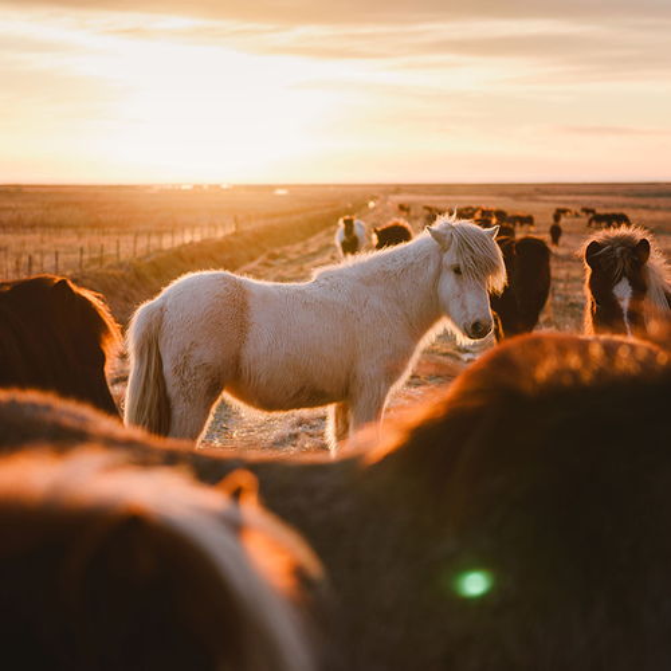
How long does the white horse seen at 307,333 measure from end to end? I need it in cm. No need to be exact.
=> Roughly 180 cm
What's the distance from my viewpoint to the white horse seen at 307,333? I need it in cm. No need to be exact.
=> Roughly 478 cm
